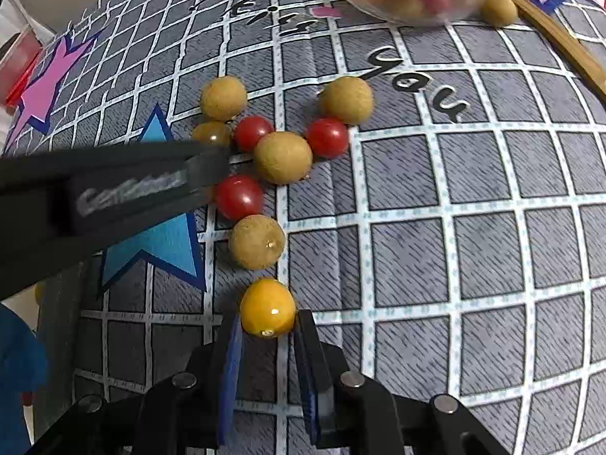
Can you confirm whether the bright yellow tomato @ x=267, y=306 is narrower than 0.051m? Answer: Yes
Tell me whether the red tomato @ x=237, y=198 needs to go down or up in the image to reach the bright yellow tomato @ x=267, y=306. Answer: down
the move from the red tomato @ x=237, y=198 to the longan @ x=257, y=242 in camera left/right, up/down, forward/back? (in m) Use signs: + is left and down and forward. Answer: -0.008, 0.019, -0.008
